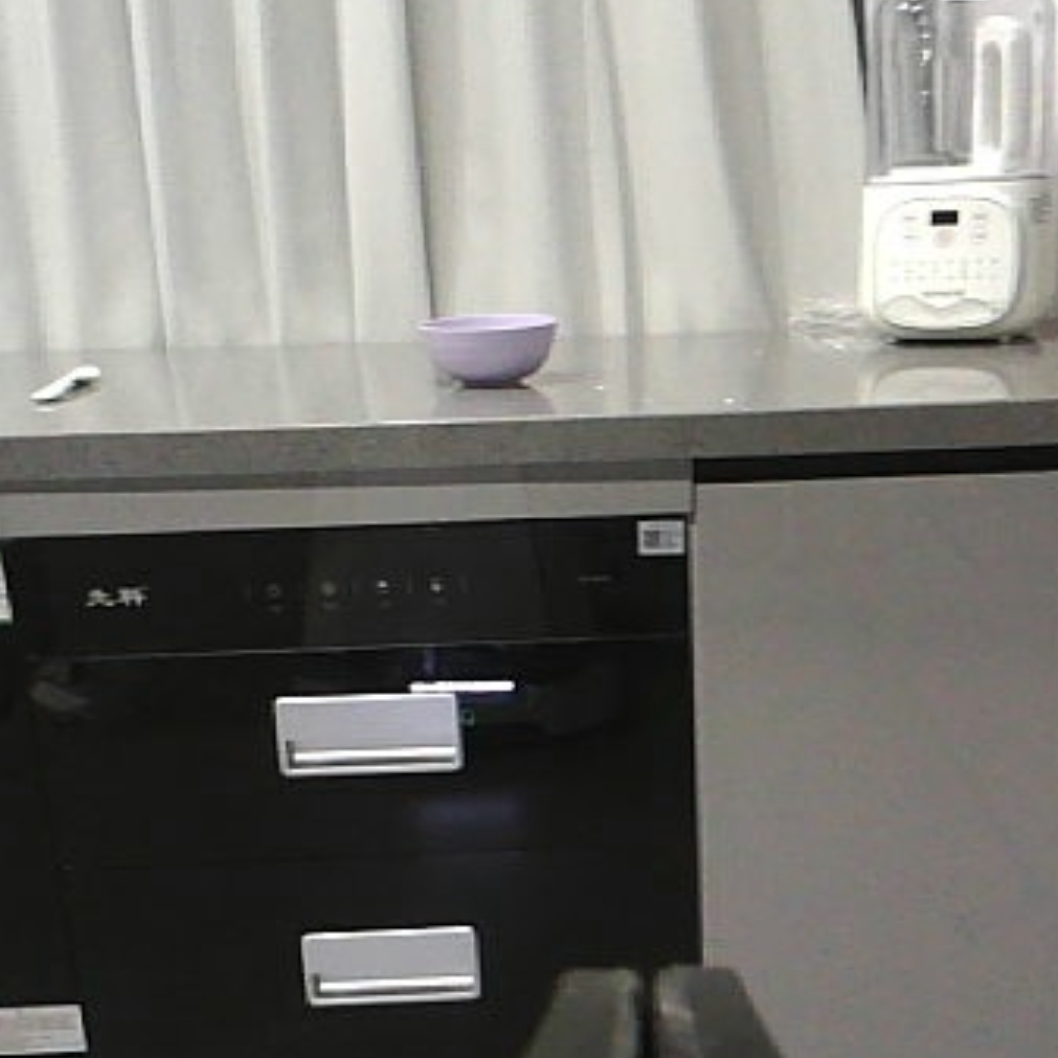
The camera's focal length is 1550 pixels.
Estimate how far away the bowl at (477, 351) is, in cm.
143.6
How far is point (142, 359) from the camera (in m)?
1.76
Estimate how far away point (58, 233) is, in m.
1.84
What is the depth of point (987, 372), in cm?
145.5
